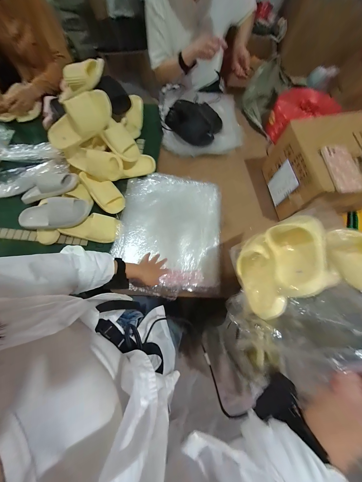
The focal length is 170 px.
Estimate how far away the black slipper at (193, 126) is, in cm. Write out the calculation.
Edge pixels: (169, 107), (212, 141)
True span across the line of sight: about 24.7 cm
Span in the image = sqrt((212 - 169)^2 + (141 - 107)^2) = 55 px
Distance = focal length * true span / span in the image = 170 * 24.7 / 55 = 76.3 cm
